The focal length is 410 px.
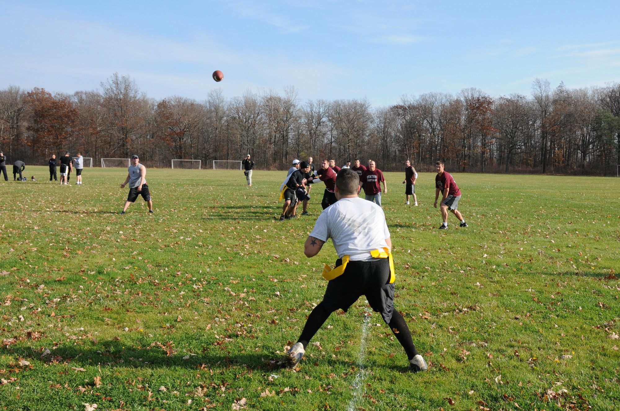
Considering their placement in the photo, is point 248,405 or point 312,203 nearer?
point 248,405

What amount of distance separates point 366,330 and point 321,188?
22106 mm

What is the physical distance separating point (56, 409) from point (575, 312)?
6300 millimetres

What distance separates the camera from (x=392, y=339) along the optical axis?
4.89 metres

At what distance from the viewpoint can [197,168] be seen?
68.9 meters

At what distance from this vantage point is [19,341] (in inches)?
180

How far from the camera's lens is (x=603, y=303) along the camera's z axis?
20.0 feet

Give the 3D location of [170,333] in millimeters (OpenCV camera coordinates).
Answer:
(-1689, 1550, 4953)

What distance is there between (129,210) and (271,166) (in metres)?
57.4

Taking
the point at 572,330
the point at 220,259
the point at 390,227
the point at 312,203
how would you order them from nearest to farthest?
1. the point at 572,330
2. the point at 220,259
3. the point at 390,227
4. the point at 312,203

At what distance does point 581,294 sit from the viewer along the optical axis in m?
6.52

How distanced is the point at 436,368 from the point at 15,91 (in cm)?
9165

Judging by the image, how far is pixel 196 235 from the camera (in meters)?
11.1

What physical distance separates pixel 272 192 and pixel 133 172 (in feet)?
32.8

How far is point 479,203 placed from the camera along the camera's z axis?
19547mm

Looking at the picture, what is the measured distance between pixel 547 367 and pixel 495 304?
76.5 inches

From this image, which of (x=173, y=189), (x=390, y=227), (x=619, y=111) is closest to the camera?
(x=390, y=227)

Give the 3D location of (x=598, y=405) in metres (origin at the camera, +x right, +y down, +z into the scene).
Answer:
(2.47, 1.72, 3.51)

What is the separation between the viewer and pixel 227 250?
9.48 metres

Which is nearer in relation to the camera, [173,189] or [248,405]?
[248,405]

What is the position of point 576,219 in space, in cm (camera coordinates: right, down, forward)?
(941, 51, 1450)

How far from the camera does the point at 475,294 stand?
658cm

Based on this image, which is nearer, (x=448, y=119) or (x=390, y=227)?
(x=390, y=227)
